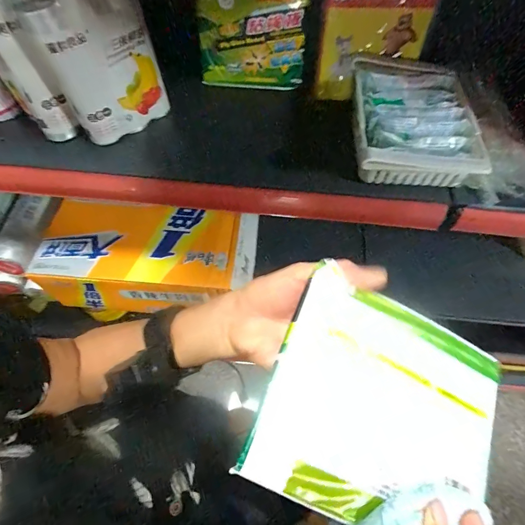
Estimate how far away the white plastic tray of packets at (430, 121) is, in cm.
45.2
